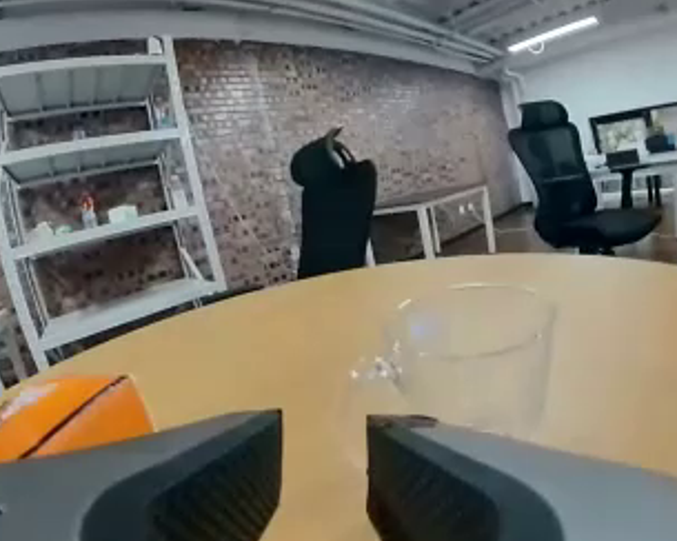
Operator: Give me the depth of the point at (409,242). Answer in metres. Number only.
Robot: 3.65
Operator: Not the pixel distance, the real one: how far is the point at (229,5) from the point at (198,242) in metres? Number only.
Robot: 1.81
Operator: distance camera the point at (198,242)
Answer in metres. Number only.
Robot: 2.21
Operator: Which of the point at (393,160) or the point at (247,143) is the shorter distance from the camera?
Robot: point at (247,143)
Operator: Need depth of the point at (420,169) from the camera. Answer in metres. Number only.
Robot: 3.74
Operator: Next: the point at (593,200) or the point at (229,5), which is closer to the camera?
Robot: point at (593,200)
